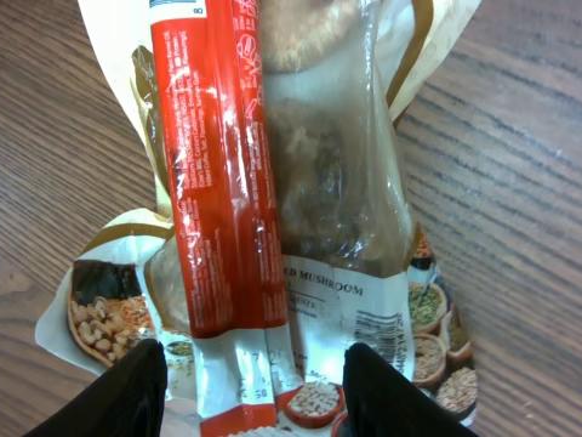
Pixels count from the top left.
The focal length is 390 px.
Is pixel [437, 384] or pixel [140, 382] the nearer one? pixel [140, 382]
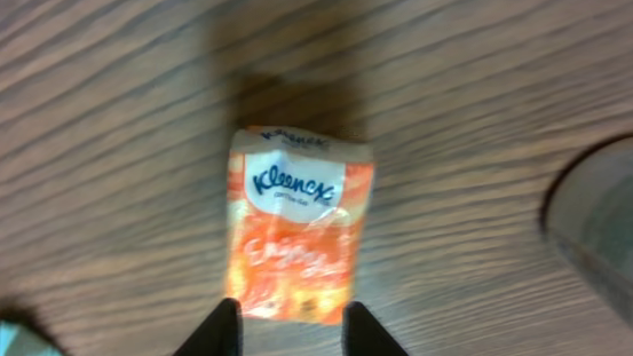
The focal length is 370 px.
Is pixel [566, 345] or pixel [315, 205] the nearer one? pixel [315, 205]
